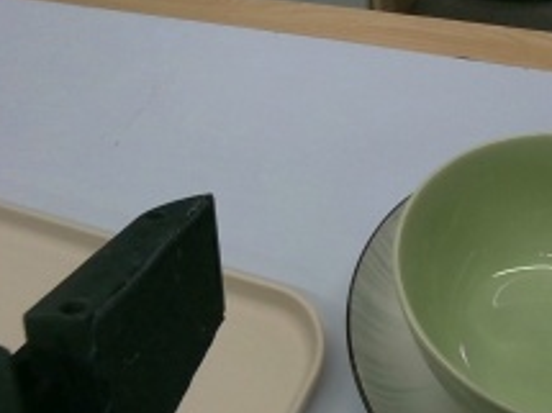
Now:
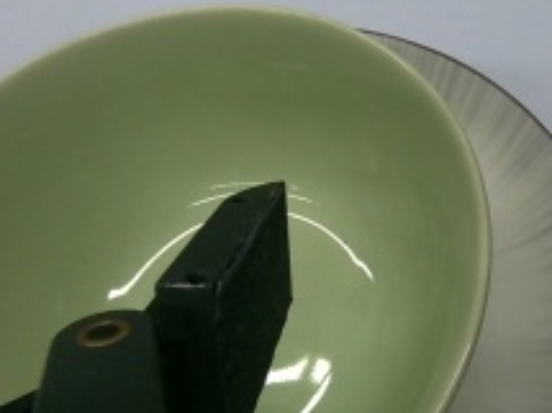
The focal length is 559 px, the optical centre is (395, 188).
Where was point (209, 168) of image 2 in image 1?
[536, 233]
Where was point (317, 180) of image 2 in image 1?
out of view
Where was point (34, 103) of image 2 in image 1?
[471, 171]
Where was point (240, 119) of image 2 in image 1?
out of view
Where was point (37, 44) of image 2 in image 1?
[367, 142]
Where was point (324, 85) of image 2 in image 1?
out of view
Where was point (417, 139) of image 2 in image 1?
out of view
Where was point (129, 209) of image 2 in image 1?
[487, 249]
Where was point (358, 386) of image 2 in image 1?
out of view
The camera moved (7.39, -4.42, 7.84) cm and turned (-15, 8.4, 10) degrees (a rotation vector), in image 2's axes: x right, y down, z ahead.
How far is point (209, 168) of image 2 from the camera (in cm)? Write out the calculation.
Same point in image 1: (536, 233)
Lens distortion: small
Without the rotation = (536, 233) rotated by (15, -8.4, -10) degrees = (446, 69)
Parallax in x = 446 − 209 = 237 px
Pixels from centre = 446 − 395 = 51 px
Depth = (focal length × move right − pixels from centre × move ahead) / parallax = (559 × 7.39 − 51 × 7.84) / 237 = (4131.01 − 399.84) / 237 = 3731.17 / 237 = 15.7 cm
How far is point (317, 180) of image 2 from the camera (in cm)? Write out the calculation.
Same point in image 1: out of view, so can't triangulate
Estimated depth ≈ 15.7 cm
